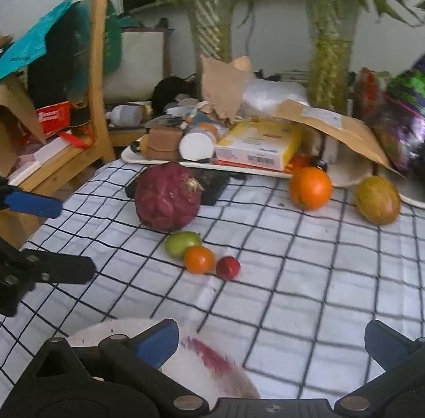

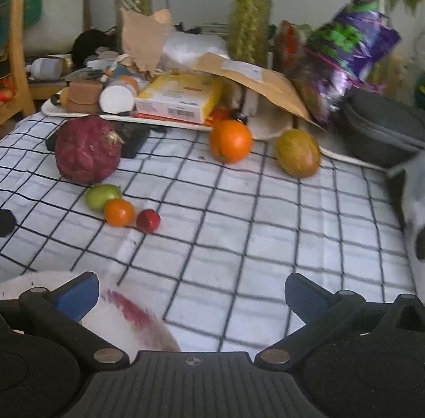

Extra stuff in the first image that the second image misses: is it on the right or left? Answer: Left.
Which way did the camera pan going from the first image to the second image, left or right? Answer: Right.
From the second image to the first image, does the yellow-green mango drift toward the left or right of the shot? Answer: Right.
